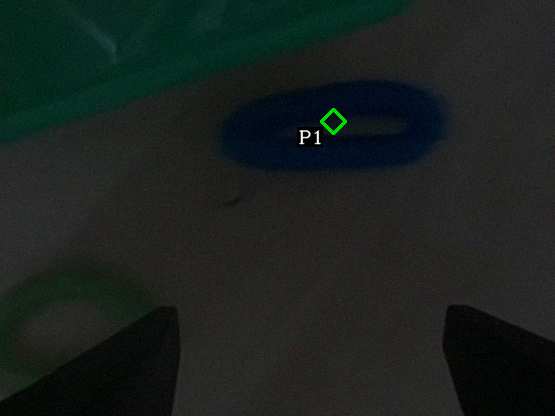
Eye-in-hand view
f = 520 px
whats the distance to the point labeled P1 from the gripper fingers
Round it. 7 cm
